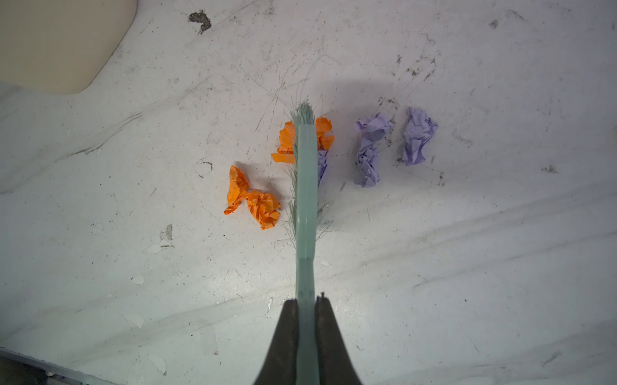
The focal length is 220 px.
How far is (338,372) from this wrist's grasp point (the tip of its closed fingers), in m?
0.037

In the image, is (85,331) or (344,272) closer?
(344,272)

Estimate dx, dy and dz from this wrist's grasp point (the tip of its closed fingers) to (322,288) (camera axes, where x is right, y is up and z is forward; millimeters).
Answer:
(20, -54, 142)

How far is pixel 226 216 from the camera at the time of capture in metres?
0.254

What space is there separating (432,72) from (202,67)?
10.24 inches

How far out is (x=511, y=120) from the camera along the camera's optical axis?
214mm

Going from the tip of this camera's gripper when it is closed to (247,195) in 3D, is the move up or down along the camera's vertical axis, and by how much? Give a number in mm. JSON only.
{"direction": "up", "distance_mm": 41}

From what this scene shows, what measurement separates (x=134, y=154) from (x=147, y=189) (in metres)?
0.046

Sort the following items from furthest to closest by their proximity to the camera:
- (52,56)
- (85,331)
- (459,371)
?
(85,331) > (52,56) > (459,371)

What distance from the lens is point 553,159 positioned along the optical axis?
208 millimetres

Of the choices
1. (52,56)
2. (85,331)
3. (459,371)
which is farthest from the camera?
(85,331)

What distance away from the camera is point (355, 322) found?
23.1 cm

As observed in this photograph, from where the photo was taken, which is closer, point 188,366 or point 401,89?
point 401,89

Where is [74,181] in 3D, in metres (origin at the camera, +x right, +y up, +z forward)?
(-0.304, 0.006, 0.286)

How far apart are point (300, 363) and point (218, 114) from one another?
0.824 feet

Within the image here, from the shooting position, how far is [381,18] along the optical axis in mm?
234

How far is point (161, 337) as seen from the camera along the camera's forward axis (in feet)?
0.861

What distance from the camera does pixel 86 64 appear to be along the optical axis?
266 mm

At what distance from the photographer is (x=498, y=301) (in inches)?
8.36

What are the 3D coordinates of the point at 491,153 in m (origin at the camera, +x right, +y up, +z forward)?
(0.187, 0.030, 0.216)

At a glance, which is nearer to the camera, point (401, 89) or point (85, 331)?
point (401, 89)

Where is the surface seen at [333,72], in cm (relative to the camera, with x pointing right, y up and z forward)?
(3.2, 11.8, 24.0)

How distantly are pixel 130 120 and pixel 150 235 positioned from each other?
14.0 centimetres

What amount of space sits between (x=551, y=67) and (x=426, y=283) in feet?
0.763

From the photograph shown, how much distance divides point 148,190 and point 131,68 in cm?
14.9

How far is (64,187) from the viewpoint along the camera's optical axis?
0.289m

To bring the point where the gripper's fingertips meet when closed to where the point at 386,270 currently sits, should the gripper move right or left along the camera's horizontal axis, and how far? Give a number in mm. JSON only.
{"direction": "right", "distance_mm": 87}
